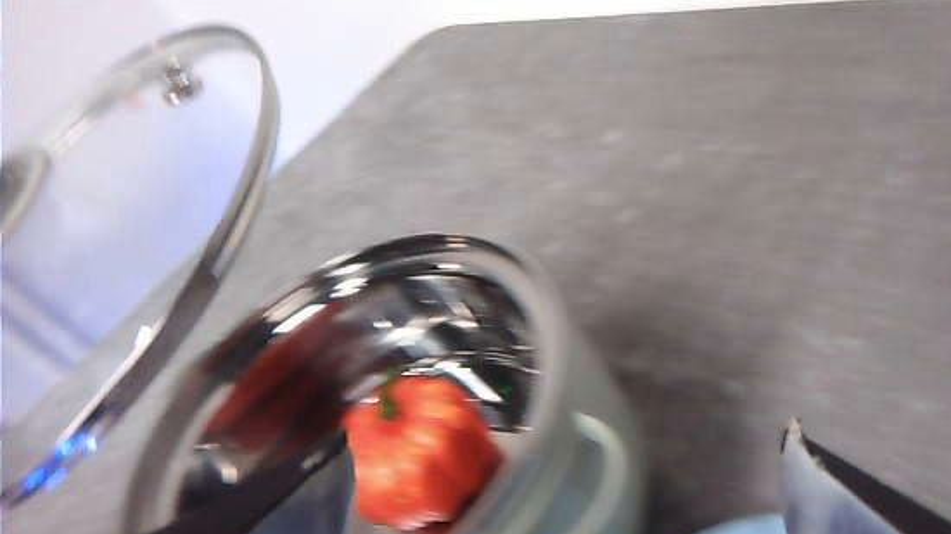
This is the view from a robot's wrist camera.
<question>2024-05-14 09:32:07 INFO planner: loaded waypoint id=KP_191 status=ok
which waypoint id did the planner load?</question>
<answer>KP_191</answer>
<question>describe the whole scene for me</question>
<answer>A shiny-lined pot with a pale green outside sits on a grey surface, with a red-orange pepper-like item with a green stem inside it. A clear lid with a metal rim is off to the left, tilted up. Two gripper fingers show at the bottom edge, and the background at upper left is whitish.</answer>
<question>Relative to where the hand is now, is the point located at (x=419, y=445) left or right?</question>
<answer>left</answer>
<question>Determine if the end effector, advanced 5 inches along its pointing direction, would still be short of the point located at (x=419, y=445). Yes or no?</question>
<answer>Yes</answer>
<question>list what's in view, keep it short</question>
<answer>pot, glass lid, red-orange pepper-like item, gripper fingers, grey surface</answer>
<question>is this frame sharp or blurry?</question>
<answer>It's blurry, with what looks like motion blur across most of the frame.</answer>
